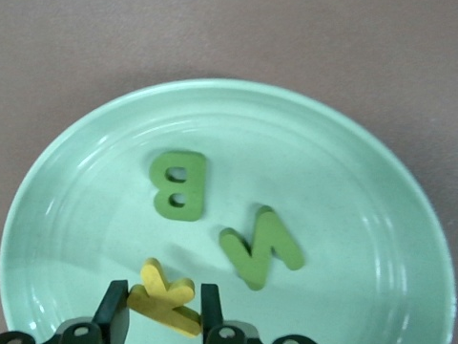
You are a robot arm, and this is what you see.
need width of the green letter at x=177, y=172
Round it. 2 cm or so.
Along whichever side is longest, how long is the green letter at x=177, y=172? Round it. 3 cm or so.
